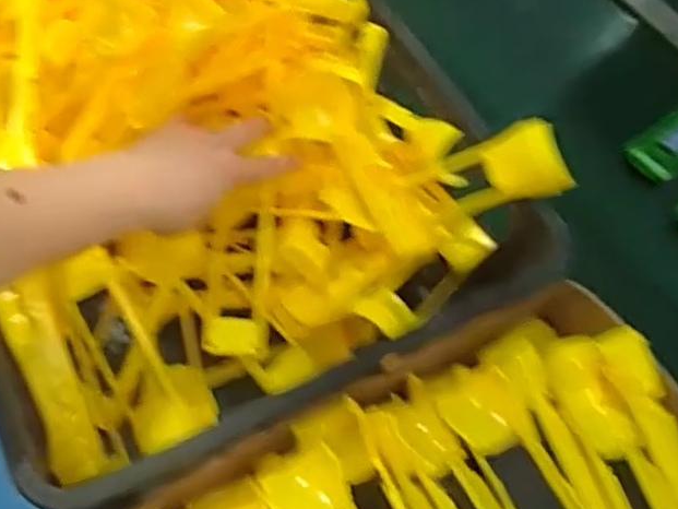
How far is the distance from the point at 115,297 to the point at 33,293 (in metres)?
0.058

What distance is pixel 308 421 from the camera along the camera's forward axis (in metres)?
0.527

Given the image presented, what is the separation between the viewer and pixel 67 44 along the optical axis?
0.496 metres

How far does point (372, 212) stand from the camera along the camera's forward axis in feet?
1.870

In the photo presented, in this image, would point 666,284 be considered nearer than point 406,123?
No

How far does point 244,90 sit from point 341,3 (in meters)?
0.103

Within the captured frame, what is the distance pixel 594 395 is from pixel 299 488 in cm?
23.2

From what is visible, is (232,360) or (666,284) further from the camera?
(666,284)

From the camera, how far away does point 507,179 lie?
55.8 centimetres

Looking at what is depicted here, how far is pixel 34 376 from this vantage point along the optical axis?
479 millimetres

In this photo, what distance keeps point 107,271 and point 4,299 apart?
7.1cm

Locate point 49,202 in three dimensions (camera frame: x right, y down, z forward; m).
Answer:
(-0.155, -0.027, 0.368)

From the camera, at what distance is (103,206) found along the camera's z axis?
0.394 meters

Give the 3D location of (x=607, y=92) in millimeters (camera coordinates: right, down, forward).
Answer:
(288, -180, 827)

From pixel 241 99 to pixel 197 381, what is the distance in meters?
0.228

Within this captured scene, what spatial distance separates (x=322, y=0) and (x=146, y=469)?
360mm

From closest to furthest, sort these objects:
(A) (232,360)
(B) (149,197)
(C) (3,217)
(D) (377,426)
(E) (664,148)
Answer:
(C) (3,217)
(B) (149,197)
(D) (377,426)
(A) (232,360)
(E) (664,148)

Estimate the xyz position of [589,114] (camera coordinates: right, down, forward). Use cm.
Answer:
(26.6, -15.5, 82.2)

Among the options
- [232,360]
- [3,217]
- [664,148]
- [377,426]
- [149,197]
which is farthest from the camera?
[664,148]

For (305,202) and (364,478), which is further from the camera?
(305,202)

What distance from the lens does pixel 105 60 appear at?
20.21 inches

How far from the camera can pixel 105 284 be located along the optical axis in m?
0.498

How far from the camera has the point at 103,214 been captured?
395 millimetres
